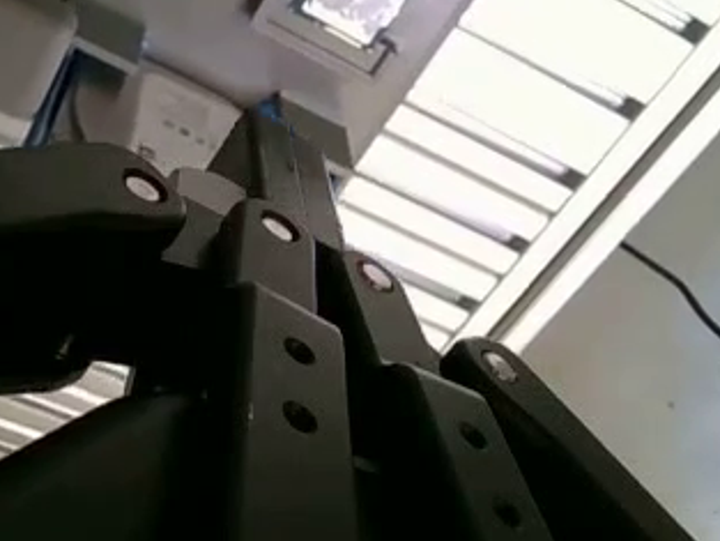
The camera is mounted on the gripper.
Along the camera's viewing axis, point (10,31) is 0.200 m out.
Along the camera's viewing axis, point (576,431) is 0.116 m out.
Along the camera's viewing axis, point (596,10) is 0.370 m out.
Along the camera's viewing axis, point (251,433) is 0.076 m out.
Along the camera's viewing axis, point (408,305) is 0.125 m out.
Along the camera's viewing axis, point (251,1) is 0.341 m out.
